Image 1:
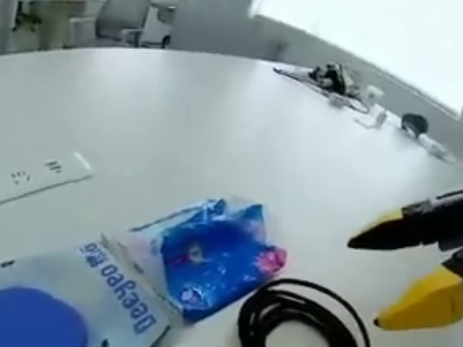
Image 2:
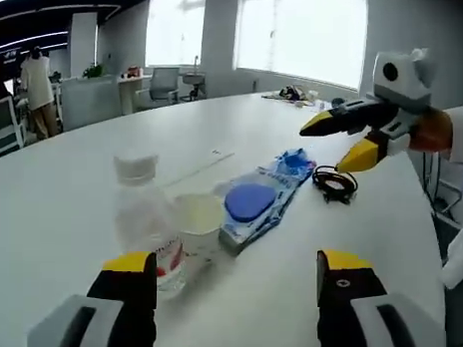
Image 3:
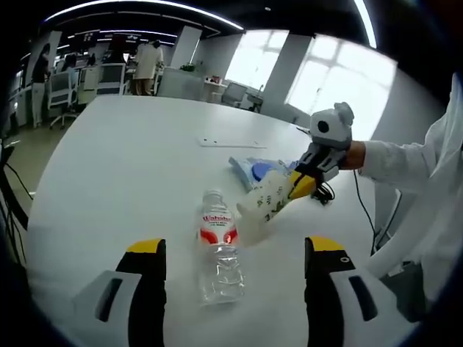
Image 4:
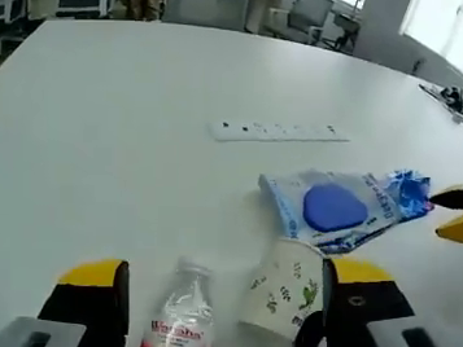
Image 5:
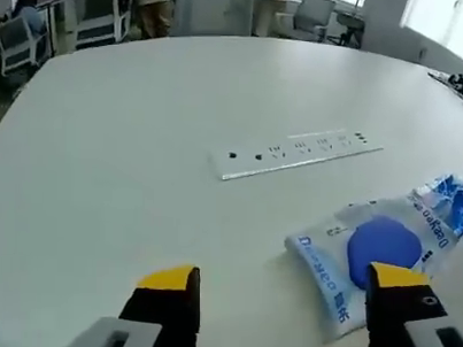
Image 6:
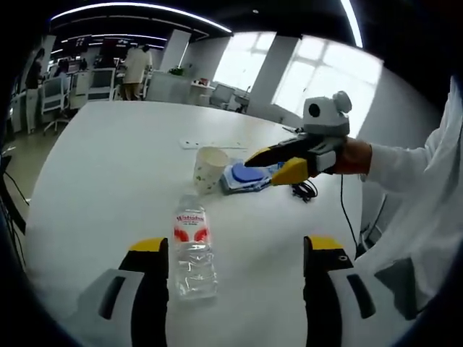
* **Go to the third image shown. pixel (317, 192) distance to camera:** 43 cm
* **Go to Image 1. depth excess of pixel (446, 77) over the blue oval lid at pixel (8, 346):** 164 cm
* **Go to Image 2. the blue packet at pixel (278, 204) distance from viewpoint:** 37 cm
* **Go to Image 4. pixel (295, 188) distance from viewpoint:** 36 cm
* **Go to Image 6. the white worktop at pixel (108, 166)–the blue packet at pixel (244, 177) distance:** 35 cm
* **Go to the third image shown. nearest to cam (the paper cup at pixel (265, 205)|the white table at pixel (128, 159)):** the paper cup
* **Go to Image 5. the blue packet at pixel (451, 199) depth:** 22 cm
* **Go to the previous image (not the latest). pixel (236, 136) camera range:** 34 cm
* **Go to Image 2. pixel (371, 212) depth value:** 37 cm
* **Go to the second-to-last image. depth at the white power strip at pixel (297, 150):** 33 cm
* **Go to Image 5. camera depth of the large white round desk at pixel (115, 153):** 30 cm
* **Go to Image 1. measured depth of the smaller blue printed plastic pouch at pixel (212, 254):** 29 cm
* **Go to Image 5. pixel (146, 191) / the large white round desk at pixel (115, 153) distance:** 9 cm
